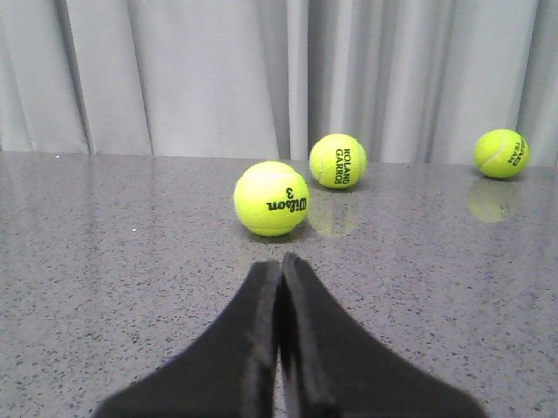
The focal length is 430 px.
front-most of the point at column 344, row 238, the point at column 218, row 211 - the point at column 344, row 238
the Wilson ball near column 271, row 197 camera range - 36.3 centimetres
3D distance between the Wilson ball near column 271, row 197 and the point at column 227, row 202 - 13.3 centimetres
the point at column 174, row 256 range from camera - 35.9 centimetres
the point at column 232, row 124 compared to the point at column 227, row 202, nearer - the point at column 227, row 202
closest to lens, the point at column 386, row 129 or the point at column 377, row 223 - the point at column 377, row 223
